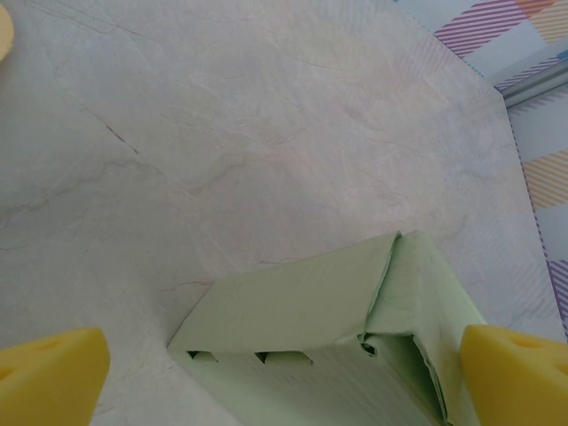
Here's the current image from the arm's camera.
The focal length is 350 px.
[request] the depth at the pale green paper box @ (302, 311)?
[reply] 9.9cm
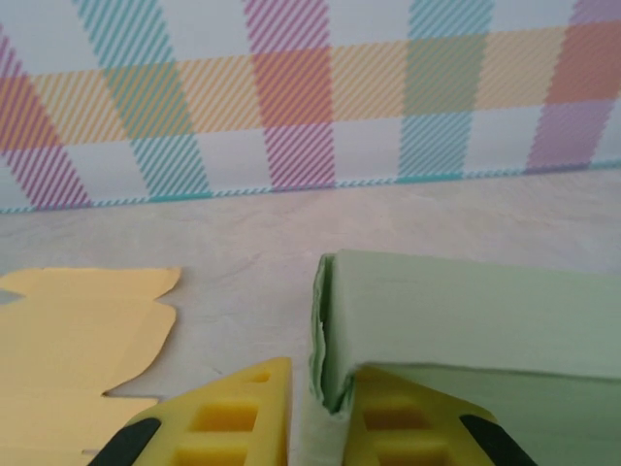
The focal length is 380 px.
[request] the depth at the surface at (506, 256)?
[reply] 38.0cm
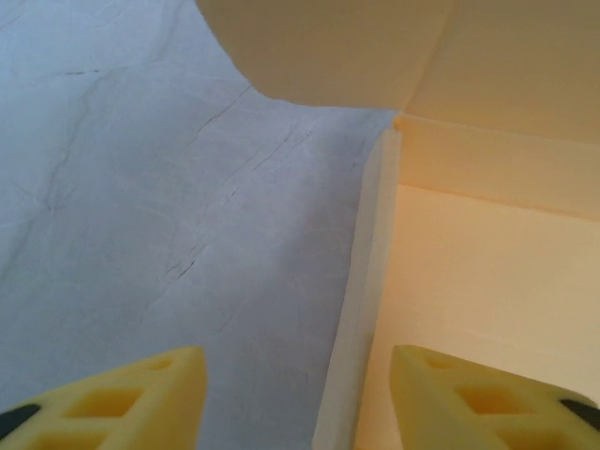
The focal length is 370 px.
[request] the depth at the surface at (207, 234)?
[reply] 15.2cm
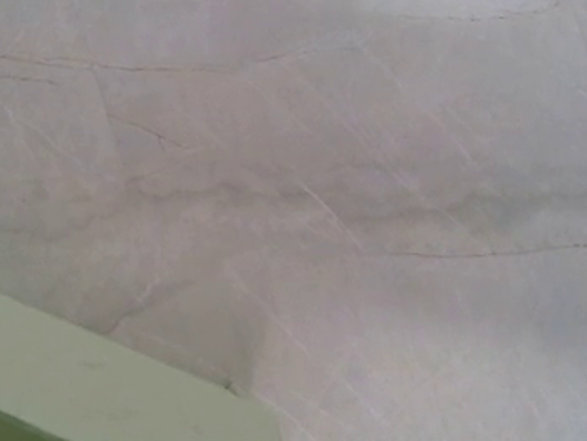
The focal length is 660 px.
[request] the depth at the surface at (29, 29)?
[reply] 20.3cm
